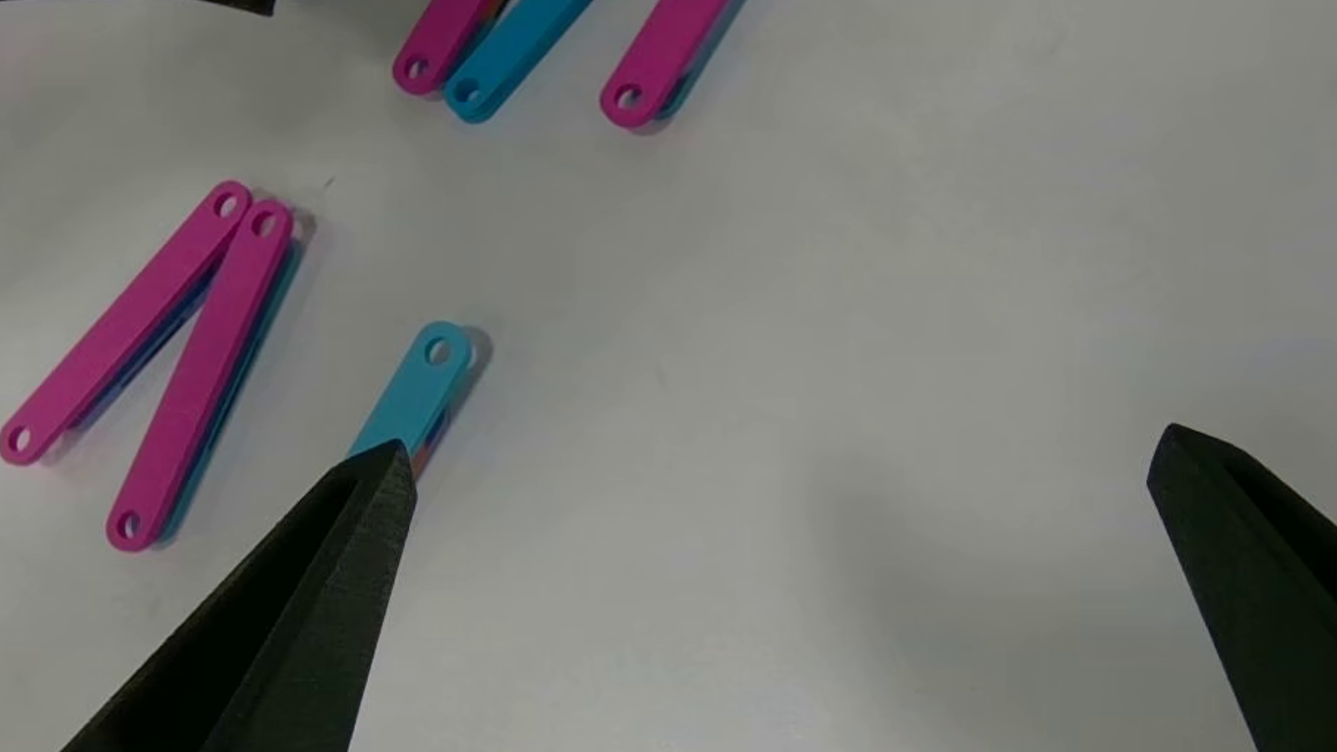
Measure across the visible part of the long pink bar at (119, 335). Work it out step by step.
Real size ≈ 12.9 cm
Edges: (9, 461), (247, 191)
Size in the image = √((247 - 9)² + (461 - 191)²) = 360 px
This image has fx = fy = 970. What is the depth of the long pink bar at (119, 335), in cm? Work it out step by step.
Depth = focal length × real size / size in the image = 970 × 12.9 / 360 = 34.8 cm
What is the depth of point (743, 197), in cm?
29.8
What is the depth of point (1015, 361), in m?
0.266
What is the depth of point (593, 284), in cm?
30.5
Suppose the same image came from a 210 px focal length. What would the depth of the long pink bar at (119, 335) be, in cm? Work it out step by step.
Depth = focal length × real size / size in the image = 210 × 12.9 / 360 = 7.5 cm
